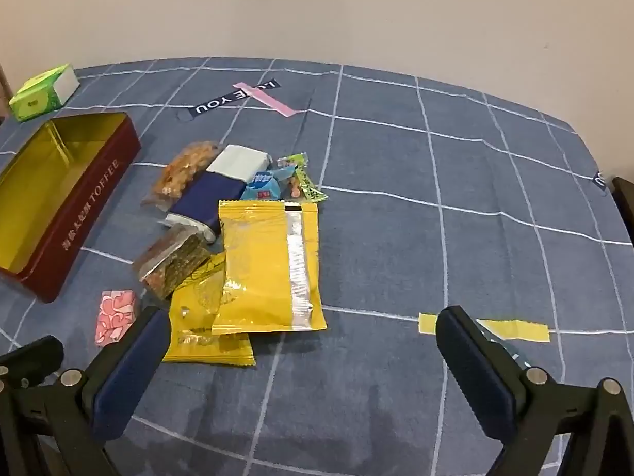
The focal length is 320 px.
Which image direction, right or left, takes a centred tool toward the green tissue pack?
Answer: Left
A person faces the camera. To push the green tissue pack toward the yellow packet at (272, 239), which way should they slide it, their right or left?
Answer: Left
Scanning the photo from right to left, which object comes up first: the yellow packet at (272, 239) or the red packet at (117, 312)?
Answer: The yellow packet
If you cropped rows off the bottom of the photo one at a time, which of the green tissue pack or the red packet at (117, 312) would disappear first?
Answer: The red packet
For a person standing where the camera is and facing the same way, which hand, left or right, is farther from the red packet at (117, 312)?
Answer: Right
